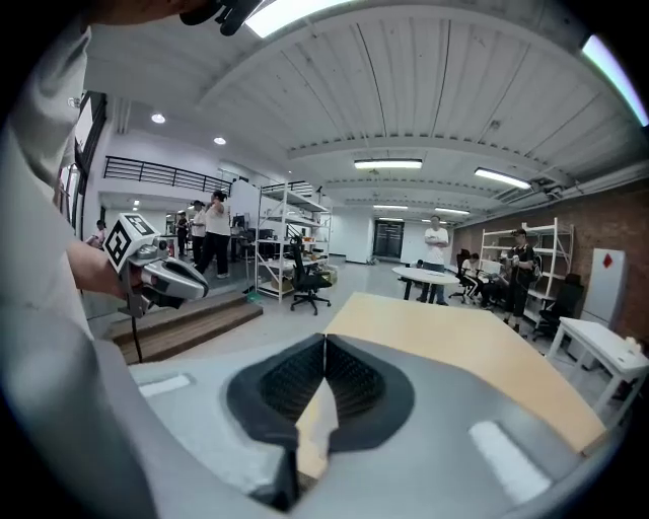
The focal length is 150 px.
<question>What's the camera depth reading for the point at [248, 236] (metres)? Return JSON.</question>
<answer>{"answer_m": 4.87}</answer>
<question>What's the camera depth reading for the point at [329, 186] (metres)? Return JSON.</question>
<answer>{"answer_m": 4.60}</answer>
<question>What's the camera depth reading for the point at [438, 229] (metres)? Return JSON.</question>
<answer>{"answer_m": 2.67}</answer>
